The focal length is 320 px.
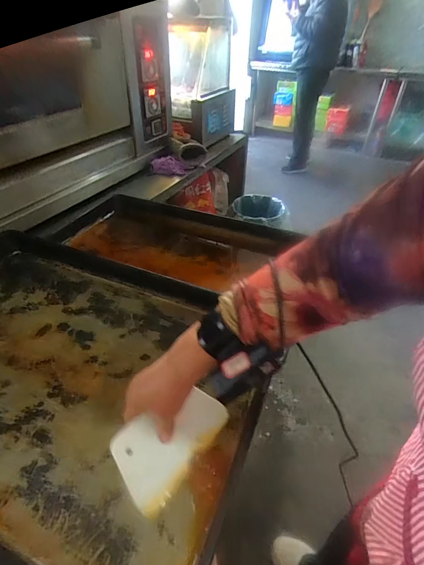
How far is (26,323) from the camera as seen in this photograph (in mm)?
555

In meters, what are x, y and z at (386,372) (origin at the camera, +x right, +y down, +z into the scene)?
(0.755, 0.392, 1.373)

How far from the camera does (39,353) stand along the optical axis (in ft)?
1.696

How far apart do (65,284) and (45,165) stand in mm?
526

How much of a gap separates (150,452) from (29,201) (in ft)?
2.602

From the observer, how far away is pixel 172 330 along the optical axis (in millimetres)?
537

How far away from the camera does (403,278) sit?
24.7 centimetres

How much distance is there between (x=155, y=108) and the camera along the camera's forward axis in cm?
115.1

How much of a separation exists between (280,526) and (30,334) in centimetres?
94.7

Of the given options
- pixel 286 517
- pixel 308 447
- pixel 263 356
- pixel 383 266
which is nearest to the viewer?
pixel 383 266

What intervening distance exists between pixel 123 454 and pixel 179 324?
0.220 meters

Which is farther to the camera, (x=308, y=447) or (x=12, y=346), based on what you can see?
(x=308, y=447)

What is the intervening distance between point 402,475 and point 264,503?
899mm

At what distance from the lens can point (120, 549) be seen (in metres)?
0.348

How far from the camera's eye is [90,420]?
44.5cm

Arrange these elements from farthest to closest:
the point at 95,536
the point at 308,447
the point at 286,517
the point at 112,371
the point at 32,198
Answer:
the point at 308,447 > the point at 286,517 > the point at 32,198 > the point at 112,371 > the point at 95,536

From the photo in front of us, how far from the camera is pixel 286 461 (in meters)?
1.109

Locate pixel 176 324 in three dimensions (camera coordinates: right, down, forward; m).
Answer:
(-0.061, 0.072, 0.545)

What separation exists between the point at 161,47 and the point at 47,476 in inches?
46.19

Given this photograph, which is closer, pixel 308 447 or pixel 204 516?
pixel 204 516

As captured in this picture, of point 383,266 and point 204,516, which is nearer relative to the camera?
point 383,266

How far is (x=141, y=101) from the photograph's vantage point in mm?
1107

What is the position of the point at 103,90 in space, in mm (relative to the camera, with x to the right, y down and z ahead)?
(-318, -562, 929)
